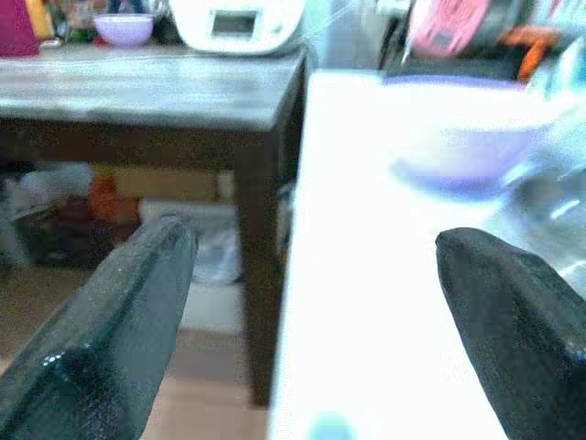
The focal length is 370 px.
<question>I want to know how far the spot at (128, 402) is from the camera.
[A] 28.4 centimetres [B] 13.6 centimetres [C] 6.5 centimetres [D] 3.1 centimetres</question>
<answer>C</answer>
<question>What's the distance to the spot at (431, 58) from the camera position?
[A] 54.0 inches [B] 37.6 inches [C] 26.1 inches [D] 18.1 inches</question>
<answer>C</answer>
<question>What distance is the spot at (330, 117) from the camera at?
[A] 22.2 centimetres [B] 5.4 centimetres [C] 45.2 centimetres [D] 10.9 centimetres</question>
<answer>C</answer>
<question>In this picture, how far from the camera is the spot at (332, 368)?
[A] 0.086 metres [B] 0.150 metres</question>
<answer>B</answer>
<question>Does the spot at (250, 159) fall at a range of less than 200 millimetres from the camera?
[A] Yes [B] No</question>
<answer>B</answer>
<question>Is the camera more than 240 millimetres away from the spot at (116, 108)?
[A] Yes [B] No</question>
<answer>A</answer>
